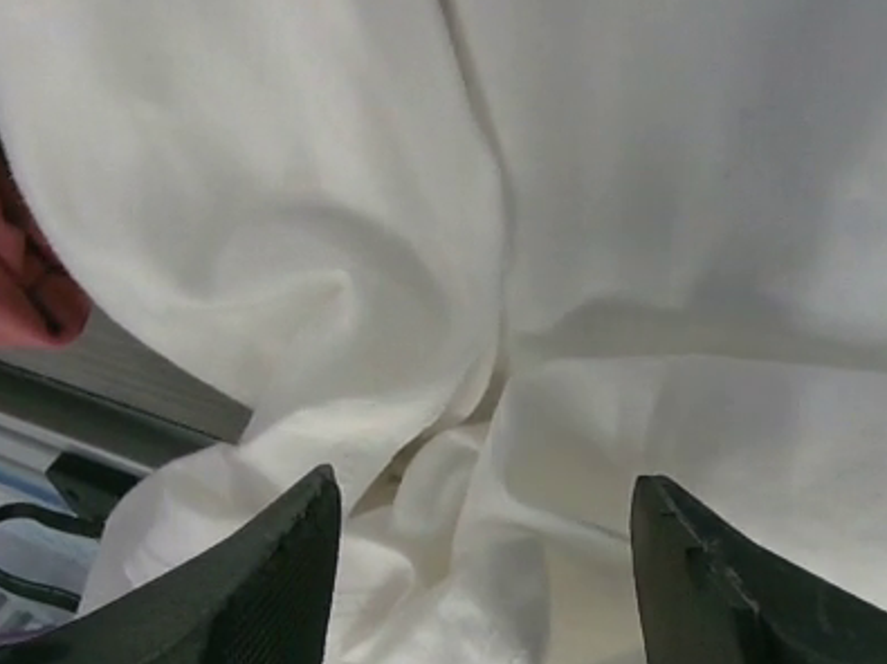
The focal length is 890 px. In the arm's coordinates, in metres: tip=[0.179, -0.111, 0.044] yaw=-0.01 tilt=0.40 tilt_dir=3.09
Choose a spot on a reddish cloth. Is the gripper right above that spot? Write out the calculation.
Reddish cloth: pixel (12, 297)
Spot straight below the gripper: (527, 420)
Error right in the picture ≈ -0.124 m
Error up in the picture ≈ -0.013 m (as if seen from straight overhead; perspective puts the point's pixel above the landing spot)
Picture right, in the arm's axes = (cos(yaw), sin(yaw)) = (cos(-0.01), sin(-0.01)) = (1.000, -0.010)
Picture up, in the arm's axes = (-sin(yaw), cos(yaw)) = (0.010, 1.000)
Move = error right × picture right + error up × picture up = -0.124 × (1.000, -0.010) + (-0.013) × (0.010, 1.000) = (-0.124, -0.012) m
Target = tip + move = (0.179, -0.111) + (-0.124, -0.012) = (0.055, -0.123) m
Length of the move = √((-0.124)² + (-0.012)²) = 0.125 m
Lined up (within 0.02 m)? 0.125 ≥ 0.02, so no
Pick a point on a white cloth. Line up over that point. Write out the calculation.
White cloth: pixel (782, 173)
Spot straight below the gripper: (527, 420)
Error right in the picture ≈ 0.030 m
Error up in the picture ≈ 0.050 m
Picture right, in the arm's axes = (cos(yaw), sin(yaw)) = (cos(-0.01), sin(-0.01)) = (1.000, -0.010)
Picture up, in the arm's axes = (-sin(yaw), cos(yaw)) = (0.010, 1.000)
Move = error right × picture right + error up × picture up = 0.030 × (1.000, -0.010) + 0.050 × (0.010, 1.000) = (0.030, 0.050) m
Target = tip + move = (0.179, -0.111) + (0.030, 0.050) = (0.209, -0.061) m
Length of the move = √(0.030² + 0.050²) = 0.058 m
Lined up already (within 0.02 m)? 0.058 ≥ 0.02, so no
